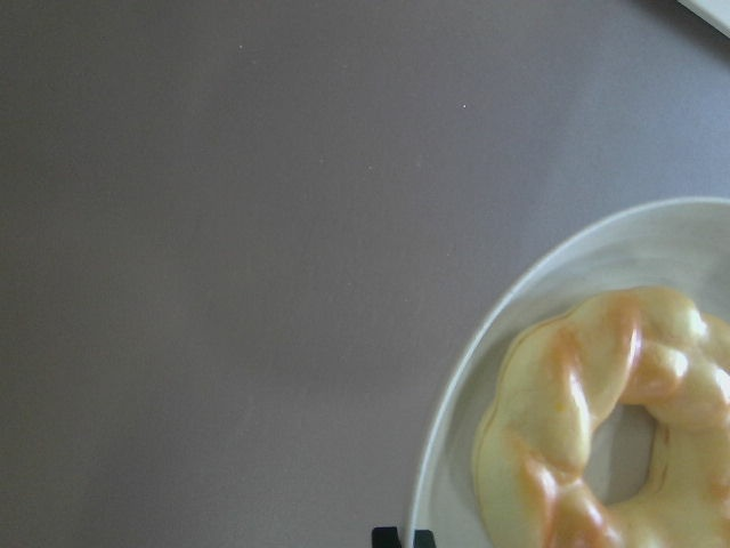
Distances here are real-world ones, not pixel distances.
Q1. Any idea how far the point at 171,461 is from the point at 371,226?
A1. 15.2 cm

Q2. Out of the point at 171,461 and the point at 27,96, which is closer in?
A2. the point at 27,96

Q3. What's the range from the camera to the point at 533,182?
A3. 30.5 cm

